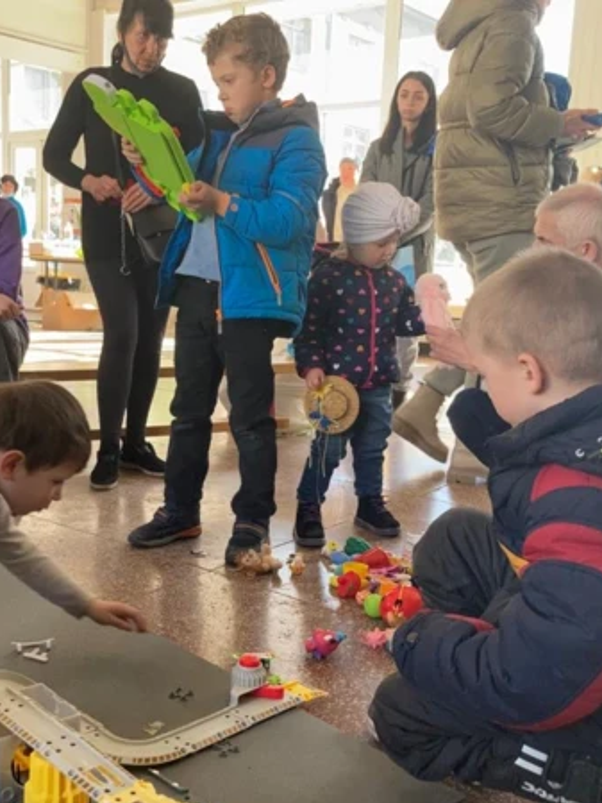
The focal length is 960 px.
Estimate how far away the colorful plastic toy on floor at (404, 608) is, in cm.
210.2
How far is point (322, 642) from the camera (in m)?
1.946
